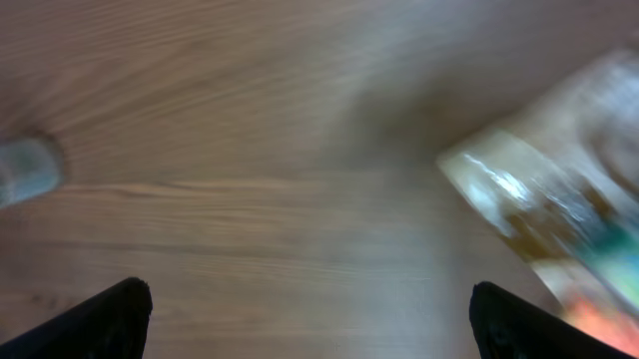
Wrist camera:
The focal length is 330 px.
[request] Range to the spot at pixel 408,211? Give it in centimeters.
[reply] ~25.8 cm.
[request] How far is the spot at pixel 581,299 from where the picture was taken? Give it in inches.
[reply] ~9.1 in.
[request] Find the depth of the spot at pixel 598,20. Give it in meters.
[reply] ~0.186 m.
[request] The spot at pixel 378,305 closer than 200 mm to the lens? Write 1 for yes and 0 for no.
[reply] 0
